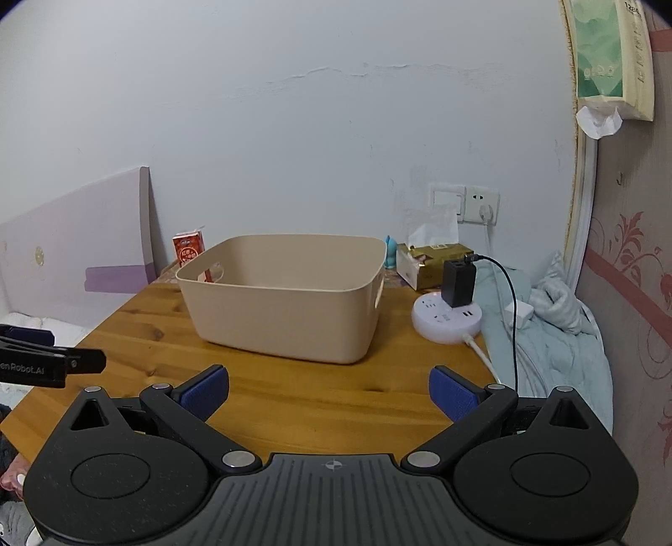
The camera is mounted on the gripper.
> does point (153, 383) exceed 20 centimetres in distance from the camera
(Y/N)
Y
> Find the distance between point (292, 332) and the round power strip @ (447, 319). Round it. Spell it out.
twenty-three centimetres
> What's the distance from my viewpoint to the round power strip @ (447, 319)? Round it. Spell it out.
forty-four centimetres
> Estimate how far point (350, 314) lies from point (153, 383) in the physical scene. Round it. Spell it out.
thirty centimetres
> Find the real distance, not the image one, between point (189, 405) and point (172, 282). Round it. Spell it out.
seventy centimetres
